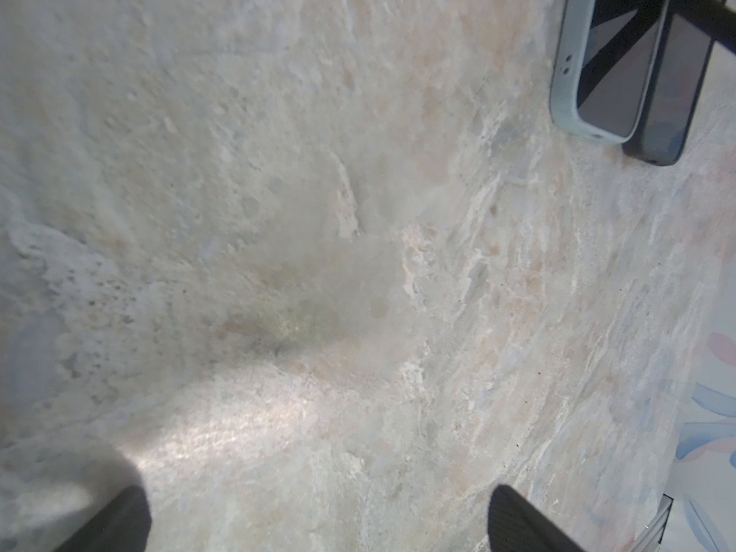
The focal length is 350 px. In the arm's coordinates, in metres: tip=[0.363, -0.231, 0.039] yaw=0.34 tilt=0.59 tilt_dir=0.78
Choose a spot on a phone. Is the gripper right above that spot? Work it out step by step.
Phone: pixel (613, 16)
Spot straight below the gripper: (270, 449)
Error right in the image: about 0.161 m
Error up in the image: about 0.149 m
Image right, in the arm's axes = (cos(yaw), sin(yaw)) = (cos(0.34), sin(0.34)) = (0.943, 0.333)
Image up, in the arm's axes = (-sin(yaw), cos(yaw)) = (-0.333, 0.943)
Move = error right * image right + error up * image up = 0.161 * (0.943, 0.333) + 0.149 * (-0.333, 0.943) = (0.102, 0.194) m
Target = tip + move = (0.363, -0.231) + (0.102, 0.194) = (0.465, -0.037) m
Length of the move = sqrt(0.102^2 + 0.194^2) = 0.219 m
Lined up (within 0.02 m)? 0.219 >= 0.02, so no
